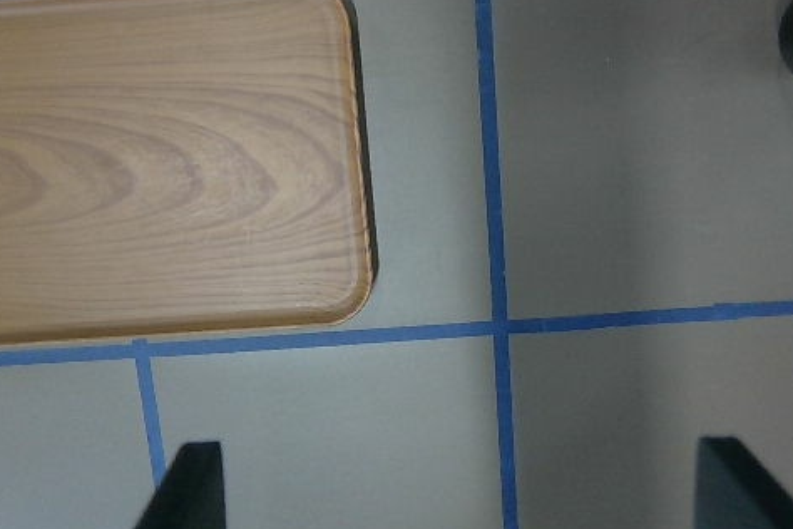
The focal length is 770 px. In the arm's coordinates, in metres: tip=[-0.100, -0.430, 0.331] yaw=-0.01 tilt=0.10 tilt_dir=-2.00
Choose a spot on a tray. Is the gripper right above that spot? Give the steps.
Tray: pixel (127, 161)
Spot straight below the gripper: (435, 167)
Offset right in the image ≈ -0.195 m
Offset up in the image ≈ 0.005 m
Image right, in the arm's axes = (cos(yaw), sin(yaw)) = (cos(-0.01), sin(-0.01)) = (1.000, -0.010)
Image up, in the arm's axes = (-sin(yaw), cos(yaw)) = (0.010, 1.000)
Move = offset right × image right + offset up × image up = -0.195 × (1.000, -0.010) + 0.005 × (0.010, 1.000) = (-0.195, 0.007) m
Target = tip + move = (-0.100, -0.430) + (-0.195, 0.007) = (-0.295, -0.423) m
Distance to move = √((-0.195)² + 0.007²) = 0.195 m
Lined up (within 0.02 m)? 0.195 ≥ 0.02, so no
